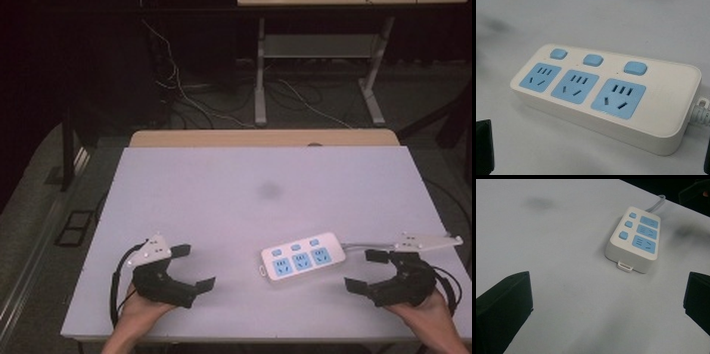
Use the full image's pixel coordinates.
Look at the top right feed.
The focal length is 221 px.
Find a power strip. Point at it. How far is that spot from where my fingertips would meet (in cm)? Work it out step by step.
Where the fingertips would meet: at (593, 122), depth ≈ 11.2 cm
Power strip: at (609, 92), depth ≈ 17.7 cm
Forward = object depth − fingertip depth = 17.7 − 11.2 = 6.5 cm
Right of the fingertips ≈ 1.8 cm
Down from the fingertips ≈ -2.1 cm
Straight-line distance = √(forward² + right² + down²) = √(6.5² + 1.8² + (-2.1)²) = 7.1 cm
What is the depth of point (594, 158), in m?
0.179
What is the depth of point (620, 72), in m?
0.188
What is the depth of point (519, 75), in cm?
23.0
